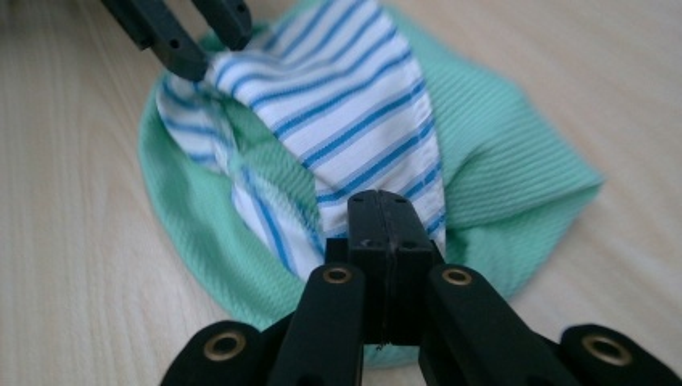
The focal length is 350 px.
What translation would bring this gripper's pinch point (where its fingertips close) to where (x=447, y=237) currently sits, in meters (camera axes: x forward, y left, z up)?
(0.002, -0.026, -0.006)

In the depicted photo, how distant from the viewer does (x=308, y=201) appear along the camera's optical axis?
0.389 feet

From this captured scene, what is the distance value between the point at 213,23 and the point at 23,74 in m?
0.151

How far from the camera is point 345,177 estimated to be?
0.106 m

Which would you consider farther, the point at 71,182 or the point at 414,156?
the point at 71,182

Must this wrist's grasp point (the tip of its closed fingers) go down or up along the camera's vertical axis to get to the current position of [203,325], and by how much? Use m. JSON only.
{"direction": "down", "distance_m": 0.039}

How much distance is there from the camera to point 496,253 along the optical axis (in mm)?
105

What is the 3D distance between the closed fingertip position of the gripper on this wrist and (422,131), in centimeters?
3.4

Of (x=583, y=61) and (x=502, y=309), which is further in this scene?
(x=583, y=61)

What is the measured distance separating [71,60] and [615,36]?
302mm

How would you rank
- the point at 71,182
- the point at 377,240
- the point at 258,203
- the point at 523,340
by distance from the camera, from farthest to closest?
the point at 71,182 → the point at 258,203 → the point at 377,240 → the point at 523,340

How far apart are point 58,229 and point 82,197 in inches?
0.65

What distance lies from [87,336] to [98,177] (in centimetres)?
7.2

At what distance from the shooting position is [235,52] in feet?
0.456

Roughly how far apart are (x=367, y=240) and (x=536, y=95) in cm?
13.2

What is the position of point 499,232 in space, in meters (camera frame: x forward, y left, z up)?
(0.112, -0.052, -0.012)

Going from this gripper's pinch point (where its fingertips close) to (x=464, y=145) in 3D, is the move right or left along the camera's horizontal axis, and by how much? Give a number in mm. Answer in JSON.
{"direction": "right", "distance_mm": 35}

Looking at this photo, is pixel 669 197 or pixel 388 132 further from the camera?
pixel 669 197

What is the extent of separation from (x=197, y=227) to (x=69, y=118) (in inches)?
4.36

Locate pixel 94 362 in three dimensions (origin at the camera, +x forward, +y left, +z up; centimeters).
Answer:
(12.2, 8.7, -6.0)

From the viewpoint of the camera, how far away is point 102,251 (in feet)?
0.469

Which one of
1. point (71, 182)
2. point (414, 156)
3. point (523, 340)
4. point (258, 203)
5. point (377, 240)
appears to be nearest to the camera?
point (523, 340)

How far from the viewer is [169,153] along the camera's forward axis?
156 mm

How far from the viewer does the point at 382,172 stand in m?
0.110

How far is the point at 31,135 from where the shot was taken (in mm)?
179

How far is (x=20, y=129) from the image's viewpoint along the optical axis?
18.2 centimetres

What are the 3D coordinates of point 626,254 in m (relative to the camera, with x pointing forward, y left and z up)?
(0.124, -0.103, -0.022)
